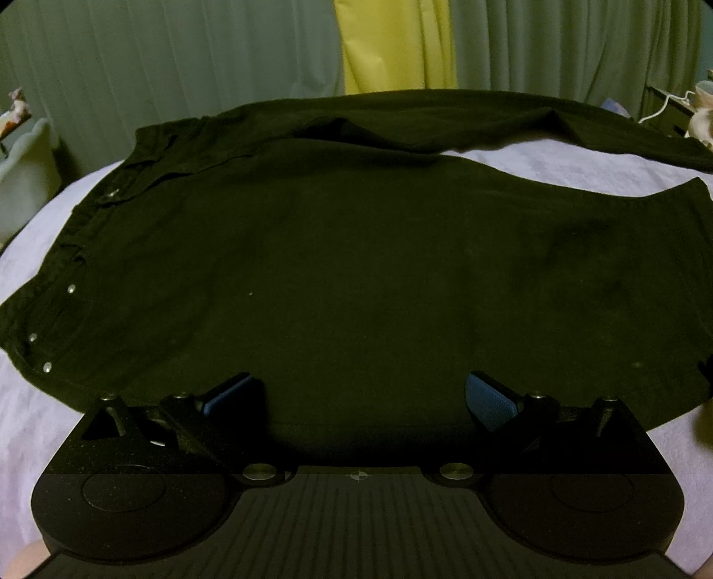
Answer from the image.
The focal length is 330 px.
Question: Give an estimate of the distance between pixel x=306, y=12 and pixel x=534, y=36. [centimetres]
Answer: 70.6

Question: Find the depth of pixel x=306, y=12. [centimetres]
Answer: 65.9

Question: Is pixel x=293, y=71 or pixel x=387, y=206 the nearer one?
Answer: pixel x=387, y=206

Question: What's the camera's distance to pixel x=534, y=36 in centimetres?
Answer: 70.8

